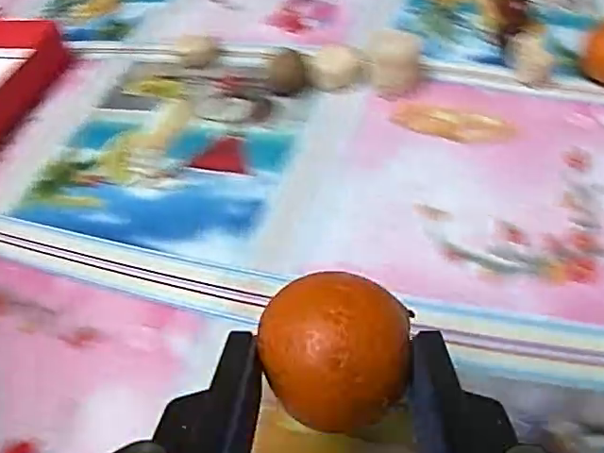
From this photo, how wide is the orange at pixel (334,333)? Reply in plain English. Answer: 2.8cm, roughly.
